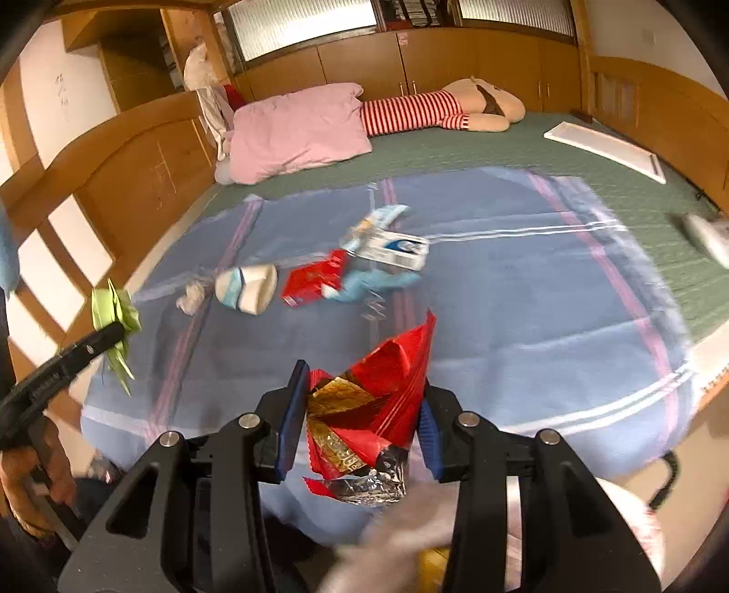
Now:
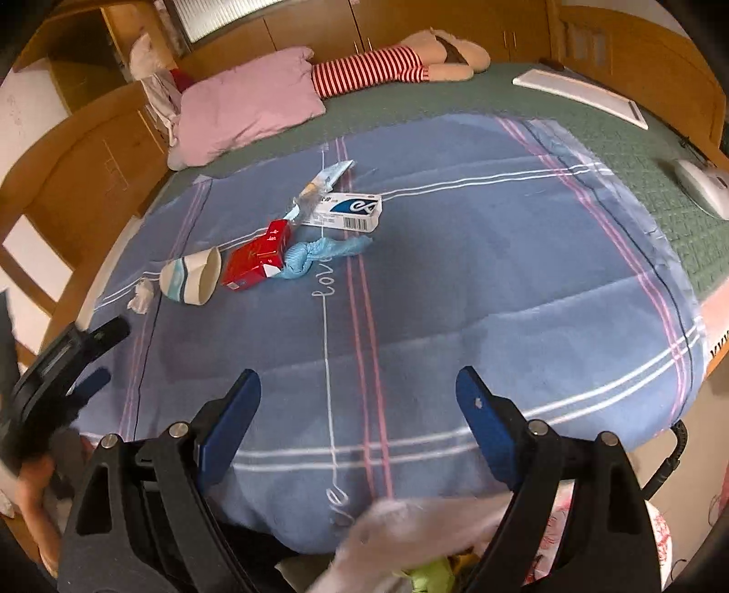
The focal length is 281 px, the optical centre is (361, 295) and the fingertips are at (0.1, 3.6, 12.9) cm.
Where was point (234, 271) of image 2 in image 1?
[293, 288]
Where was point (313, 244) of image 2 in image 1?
[366, 274]
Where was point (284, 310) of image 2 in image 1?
[336, 327]
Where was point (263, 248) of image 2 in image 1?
[324, 273]
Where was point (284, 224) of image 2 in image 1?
[343, 254]
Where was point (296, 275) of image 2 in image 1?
[351, 299]
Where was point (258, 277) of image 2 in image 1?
[316, 296]
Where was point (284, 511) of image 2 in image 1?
[321, 503]
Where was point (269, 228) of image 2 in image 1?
[330, 256]
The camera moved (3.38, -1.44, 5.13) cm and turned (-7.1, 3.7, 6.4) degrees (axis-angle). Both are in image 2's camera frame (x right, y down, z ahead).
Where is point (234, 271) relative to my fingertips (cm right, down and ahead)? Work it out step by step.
In image 1: (293, 288)
Lens distortion: too large to triangulate
Estimated depth ≈ 31.9 cm
Right of the camera ≈ -15.5 cm
Down from the camera ≈ -3.0 cm
Offset = (right, down, depth) − fingertips = (-15.5, -3.0, 31.9) − (0.1, 3.6, 12.9) = (-15.6, -6.6, 19.0) cm
Between the fingers? no
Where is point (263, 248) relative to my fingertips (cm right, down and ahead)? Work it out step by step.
In image 1: (324, 273)
Lens distortion: too large to triangulate
Estimated depth ≈ 28.6 cm
Right of the camera ≈ -10.5 cm
Down from the camera ≈ -5.0 cm
Offset = (right, down, depth) − fingertips = (-10.5, -5.0, 28.6) − (0.1, 3.6, 12.9) = (-10.6, -8.6, 15.7) cm
Between the fingers? no
